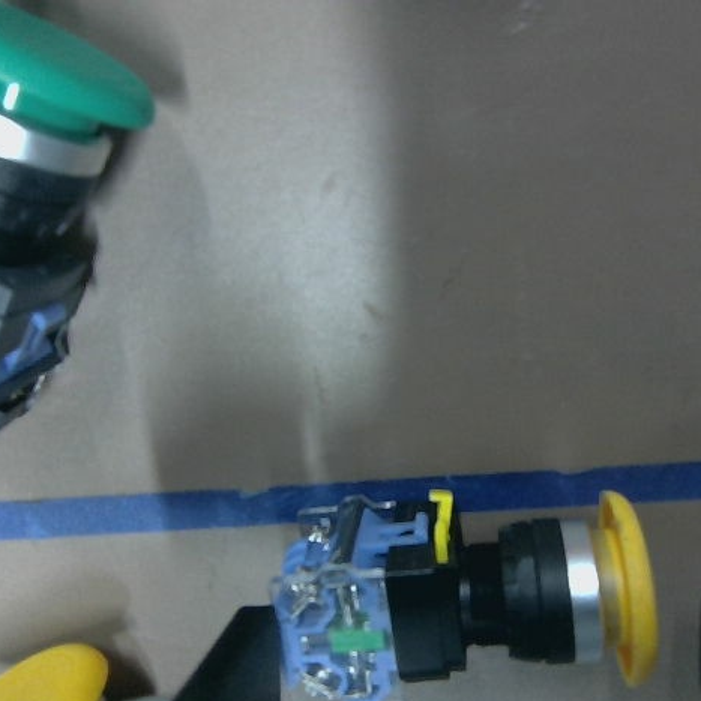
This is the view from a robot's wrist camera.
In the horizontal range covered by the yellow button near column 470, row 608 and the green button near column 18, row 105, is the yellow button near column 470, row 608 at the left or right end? right
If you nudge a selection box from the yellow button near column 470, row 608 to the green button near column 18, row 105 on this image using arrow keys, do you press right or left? left
